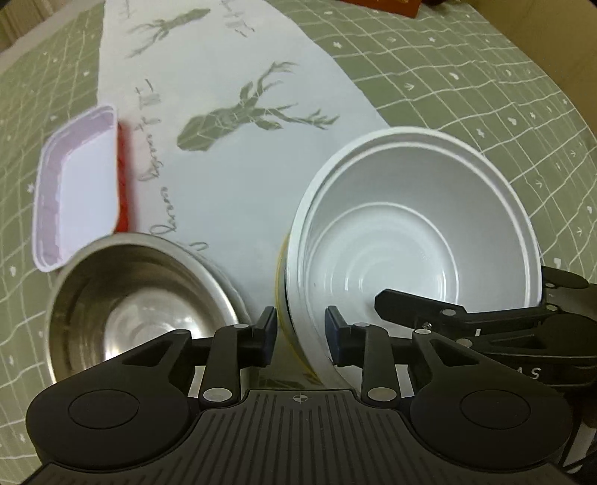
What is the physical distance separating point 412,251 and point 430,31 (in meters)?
0.461

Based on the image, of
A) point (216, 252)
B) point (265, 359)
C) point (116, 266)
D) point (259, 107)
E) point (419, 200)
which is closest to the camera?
point (265, 359)

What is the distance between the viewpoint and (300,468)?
0.130 feet

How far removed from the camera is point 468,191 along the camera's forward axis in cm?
13.9

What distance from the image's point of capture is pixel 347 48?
0.305 metres

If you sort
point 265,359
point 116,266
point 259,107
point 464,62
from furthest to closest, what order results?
point 464,62
point 259,107
point 116,266
point 265,359

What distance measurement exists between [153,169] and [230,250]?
0.398 feet

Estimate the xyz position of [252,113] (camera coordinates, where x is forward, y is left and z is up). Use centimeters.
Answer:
(26.4, 4.7, 13.9)

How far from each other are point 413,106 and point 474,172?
0.196m

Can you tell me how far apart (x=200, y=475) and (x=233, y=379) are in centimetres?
3.3

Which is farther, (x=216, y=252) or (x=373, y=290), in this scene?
(x=216, y=252)

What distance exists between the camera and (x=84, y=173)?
23.8 cm

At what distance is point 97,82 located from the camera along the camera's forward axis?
0.282 meters

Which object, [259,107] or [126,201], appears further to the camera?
[259,107]

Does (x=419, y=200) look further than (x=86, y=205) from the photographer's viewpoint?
No

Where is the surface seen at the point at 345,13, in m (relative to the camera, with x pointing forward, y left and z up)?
(0.340, -0.078, 0.390)

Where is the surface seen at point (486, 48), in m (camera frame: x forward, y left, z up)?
(0.354, -0.379, 0.402)

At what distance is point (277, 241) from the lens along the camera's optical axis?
9.05 inches

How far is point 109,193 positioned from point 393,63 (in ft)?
1.259

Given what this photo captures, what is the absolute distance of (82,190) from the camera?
233 millimetres

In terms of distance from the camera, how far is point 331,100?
0.273 metres

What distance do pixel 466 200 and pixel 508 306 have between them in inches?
2.71

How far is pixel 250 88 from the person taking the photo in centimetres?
27.4
